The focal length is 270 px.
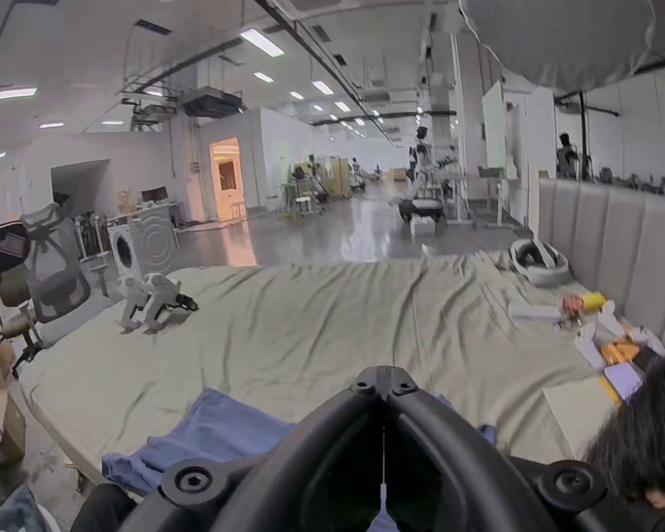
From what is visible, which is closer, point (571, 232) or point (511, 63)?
point (571, 232)

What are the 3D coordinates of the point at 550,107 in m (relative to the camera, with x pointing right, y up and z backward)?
(2.018, 1.548, -1.744)

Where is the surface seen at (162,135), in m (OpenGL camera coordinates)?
(-5.056, 3.592, -6.461)

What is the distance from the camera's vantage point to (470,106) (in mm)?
4710

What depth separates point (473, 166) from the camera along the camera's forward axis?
197.39 inches

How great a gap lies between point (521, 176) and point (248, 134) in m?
6.67

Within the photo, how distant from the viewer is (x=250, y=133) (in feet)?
22.41

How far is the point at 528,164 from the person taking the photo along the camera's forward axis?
2.69 m

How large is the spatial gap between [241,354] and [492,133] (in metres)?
4.49

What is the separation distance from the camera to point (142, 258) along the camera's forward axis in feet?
7.87

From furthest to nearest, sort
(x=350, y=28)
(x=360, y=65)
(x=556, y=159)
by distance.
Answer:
(x=360, y=65) → (x=350, y=28) → (x=556, y=159)

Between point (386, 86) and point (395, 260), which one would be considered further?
point (386, 86)

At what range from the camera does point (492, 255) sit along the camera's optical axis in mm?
1060

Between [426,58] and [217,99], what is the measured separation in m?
5.51

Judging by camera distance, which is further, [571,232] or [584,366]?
[571,232]

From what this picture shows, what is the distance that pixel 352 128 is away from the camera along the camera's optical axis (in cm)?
707.9

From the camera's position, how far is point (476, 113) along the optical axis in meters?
4.71

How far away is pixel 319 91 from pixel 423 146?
4.79m

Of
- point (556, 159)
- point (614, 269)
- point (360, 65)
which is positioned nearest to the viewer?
point (614, 269)

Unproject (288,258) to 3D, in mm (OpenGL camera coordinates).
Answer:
(-558, 92, -3444)

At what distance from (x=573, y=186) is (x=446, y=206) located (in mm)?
4226

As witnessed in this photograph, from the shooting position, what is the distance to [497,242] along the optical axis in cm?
279.9

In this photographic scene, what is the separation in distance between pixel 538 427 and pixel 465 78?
21.533 ft
